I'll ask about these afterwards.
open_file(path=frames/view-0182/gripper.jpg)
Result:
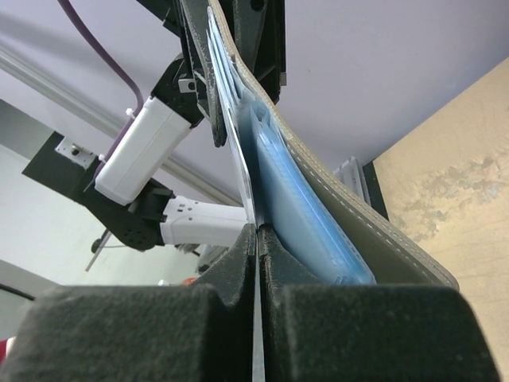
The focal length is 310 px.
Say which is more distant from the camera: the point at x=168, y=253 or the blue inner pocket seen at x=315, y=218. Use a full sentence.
Seen from the camera, of the point at x=168, y=253 and the blue inner pocket seen at x=315, y=218 the further one is the point at x=168, y=253.
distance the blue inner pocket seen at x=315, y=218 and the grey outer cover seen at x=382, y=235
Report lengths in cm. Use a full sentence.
The direct distance between the blue inner pocket seen at x=315, y=218 and the grey outer cover seen at x=382, y=235 works out to 2.4 centimetres.
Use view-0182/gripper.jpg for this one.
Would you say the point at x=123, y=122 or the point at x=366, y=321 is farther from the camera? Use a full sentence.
Comparing the point at x=123, y=122 with the point at x=366, y=321, the object at greater depth is the point at x=123, y=122.
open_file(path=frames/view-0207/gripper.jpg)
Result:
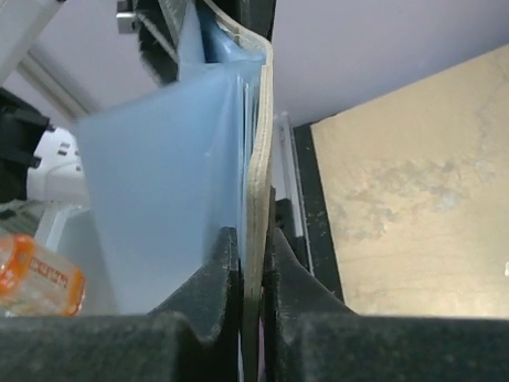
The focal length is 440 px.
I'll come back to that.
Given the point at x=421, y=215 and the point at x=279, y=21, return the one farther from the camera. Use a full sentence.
For the point at x=421, y=215 versus the point at x=279, y=21, the deeper object is the point at x=279, y=21.
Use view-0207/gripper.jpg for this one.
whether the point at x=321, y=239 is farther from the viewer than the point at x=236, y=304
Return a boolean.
True
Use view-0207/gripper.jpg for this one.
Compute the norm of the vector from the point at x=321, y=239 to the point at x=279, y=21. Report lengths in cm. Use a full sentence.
A straight line from the point at x=321, y=239 to the point at x=279, y=21 would be 32.5 centimetres long.
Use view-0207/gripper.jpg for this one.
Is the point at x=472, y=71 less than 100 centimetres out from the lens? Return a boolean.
True
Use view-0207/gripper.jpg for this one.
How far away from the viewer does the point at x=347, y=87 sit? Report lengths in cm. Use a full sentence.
Seen from the camera, the point at x=347, y=87 lies at a depth of 72.1 centimetres.
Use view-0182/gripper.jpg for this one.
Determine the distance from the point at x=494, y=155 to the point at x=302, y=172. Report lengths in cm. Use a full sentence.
From the point at x=494, y=155 to the point at x=302, y=172 it is 45.5 centimetres.
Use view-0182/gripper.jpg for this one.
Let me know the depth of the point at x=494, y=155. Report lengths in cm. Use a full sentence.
Looking through the camera, the point at x=494, y=155 is about 43.5 centimetres away.
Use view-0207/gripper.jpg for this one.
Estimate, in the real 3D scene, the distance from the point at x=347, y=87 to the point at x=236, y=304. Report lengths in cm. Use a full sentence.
The distance from the point at x=347, y=87 to the point at x=236, y=304 is 68.6 centimetres.
